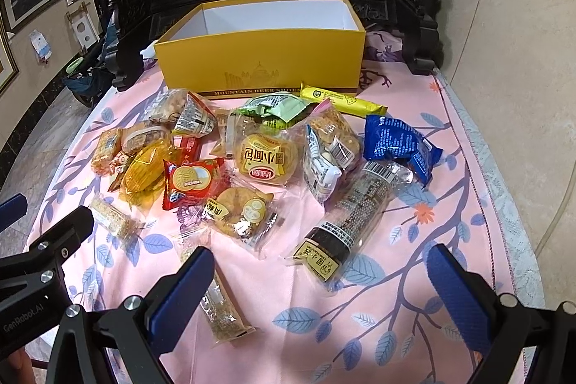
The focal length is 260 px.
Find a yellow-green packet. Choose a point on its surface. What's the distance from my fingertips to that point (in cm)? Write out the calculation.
Where the fingertips would meet: at (324, 245), depth ~ 12.9 cm
Yellow-green packet: at (346, 104), depth ~ 35.7 cm
Ahead = object depth - fingertip depth = 35.7 - 12.9 = 22.8 cm
Right of the fingertips ~ 3.3 cm
Down from the fingertips ~ -13.8 cm
Total distance = sqrt(ahead**2 + right**2 + down**2) = sqrt(22.8**2 + 3.3**2 + (-13.8)**2) = 26.9 cm
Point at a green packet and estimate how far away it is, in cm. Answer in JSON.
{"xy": [284, 105], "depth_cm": 31.5}
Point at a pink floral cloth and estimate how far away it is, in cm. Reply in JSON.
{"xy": [376, 355], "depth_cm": 18.8}
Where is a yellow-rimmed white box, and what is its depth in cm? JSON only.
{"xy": [237, 47], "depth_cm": 31.8}
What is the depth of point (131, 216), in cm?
26.1
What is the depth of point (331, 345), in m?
0.195
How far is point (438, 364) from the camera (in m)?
0.177
